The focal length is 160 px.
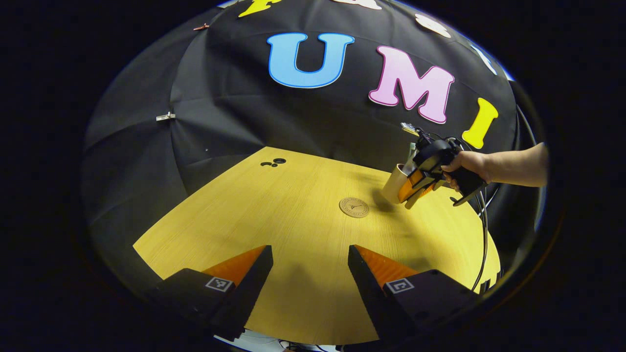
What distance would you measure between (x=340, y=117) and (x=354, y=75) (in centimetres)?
19.8

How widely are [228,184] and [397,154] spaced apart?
66.6 centimetres

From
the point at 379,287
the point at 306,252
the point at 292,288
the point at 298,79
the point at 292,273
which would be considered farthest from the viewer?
the point at 298,79

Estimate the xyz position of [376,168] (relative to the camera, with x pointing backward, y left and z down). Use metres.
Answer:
(-0.668, -0.289, -0.054)

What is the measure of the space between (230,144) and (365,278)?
73.3 centimetres

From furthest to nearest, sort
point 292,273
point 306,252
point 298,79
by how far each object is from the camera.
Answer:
point 298,79 → point 306,252 → point 292,273

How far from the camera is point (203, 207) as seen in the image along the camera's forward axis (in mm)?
321

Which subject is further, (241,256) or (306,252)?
(306,252)

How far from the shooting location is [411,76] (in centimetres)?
37.4

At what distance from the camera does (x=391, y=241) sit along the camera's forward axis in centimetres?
31.5

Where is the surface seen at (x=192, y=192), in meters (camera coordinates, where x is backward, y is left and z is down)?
(-0.591, 0.575, 0.074)

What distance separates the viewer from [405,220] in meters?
0.384

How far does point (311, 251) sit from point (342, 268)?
74 millimetres

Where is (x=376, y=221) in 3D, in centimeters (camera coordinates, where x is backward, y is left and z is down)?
(-37.6, -16.8, 12.7)

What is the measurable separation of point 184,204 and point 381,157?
740mm

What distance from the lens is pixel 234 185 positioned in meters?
0.431

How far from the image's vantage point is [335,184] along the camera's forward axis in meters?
0.522

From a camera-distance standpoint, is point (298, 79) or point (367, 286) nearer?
point (367, 286)

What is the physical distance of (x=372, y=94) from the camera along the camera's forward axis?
1.510ft

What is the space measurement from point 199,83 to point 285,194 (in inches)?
26.92

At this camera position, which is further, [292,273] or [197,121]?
[197,121]

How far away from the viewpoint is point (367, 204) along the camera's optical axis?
441mm

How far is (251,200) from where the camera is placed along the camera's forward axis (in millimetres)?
386
